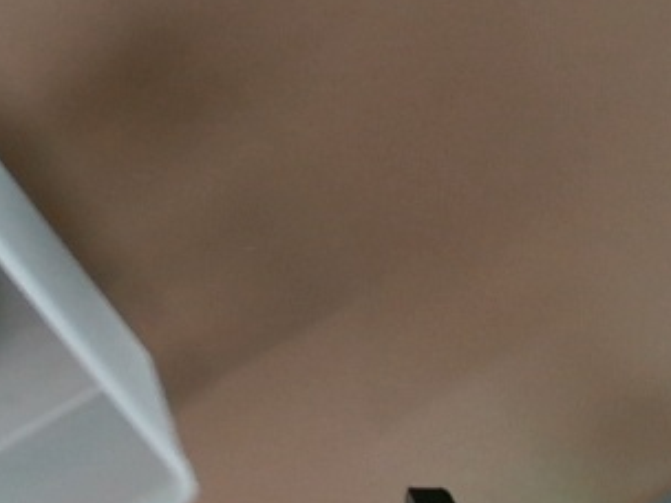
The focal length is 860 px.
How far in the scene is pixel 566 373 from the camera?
0.57 metres

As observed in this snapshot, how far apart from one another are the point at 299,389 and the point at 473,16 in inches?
9.27

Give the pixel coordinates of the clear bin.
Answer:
(7, 232)

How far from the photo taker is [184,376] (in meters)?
0.49

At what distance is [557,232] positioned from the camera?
521 millimetres

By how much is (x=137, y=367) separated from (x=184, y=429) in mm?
93

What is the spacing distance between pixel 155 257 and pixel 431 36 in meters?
0.18

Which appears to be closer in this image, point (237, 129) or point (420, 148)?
point (237, 129)

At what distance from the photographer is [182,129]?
42.5 centimetres

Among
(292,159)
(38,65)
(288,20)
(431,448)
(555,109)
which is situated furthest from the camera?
(431,448)

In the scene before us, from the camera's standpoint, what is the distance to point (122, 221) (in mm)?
439

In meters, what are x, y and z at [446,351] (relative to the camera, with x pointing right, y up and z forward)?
(0.065, -0.060, 0.539)

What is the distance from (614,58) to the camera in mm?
479

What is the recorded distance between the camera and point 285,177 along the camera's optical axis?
454 mm

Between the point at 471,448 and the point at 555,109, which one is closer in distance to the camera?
the point at 555,109

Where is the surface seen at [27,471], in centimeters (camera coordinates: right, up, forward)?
(-17.3, -12.4, 47.1)

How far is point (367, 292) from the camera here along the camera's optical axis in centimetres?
50.2

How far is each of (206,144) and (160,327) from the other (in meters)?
0.11
